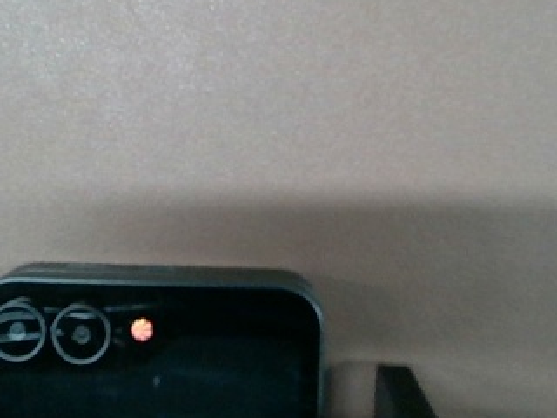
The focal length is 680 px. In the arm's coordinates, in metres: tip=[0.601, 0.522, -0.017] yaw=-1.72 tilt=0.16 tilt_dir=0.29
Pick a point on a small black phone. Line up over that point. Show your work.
Small black phone: at (148, 411)
Going straight down, the gripper lands at: (182, 382)
Offset right in the image: about -0.003 m
Offset up in the image: about 0.005 m (measured parallel to the ground, though from here the point appears below the landing spot)
Image right, in the arm's axes = (cos(yaw), sin(yaw)) = (cos(-1.72), sin(-1.72)) = (-0.149, -0.989)
Image up, in the arm's axes = (-sin(yaw), cos(yaw)) = (0.989, -0.149)
Move = offset right * image right + offset up * image up = -0.003 * (-0.149, -0.989) + 0.005 * (0.989, -0.149) = (0.005, 0.002) m
New position = tip + move = (0.601, 0.522) + (0.005, 0.002) = (0.606, 0.524) m
Distance to move = sqrt(0.005^2 + 0.002^2) = 0.005 m
Already lined up (within 0.02 m)? 0.005 < 0.02, so yes
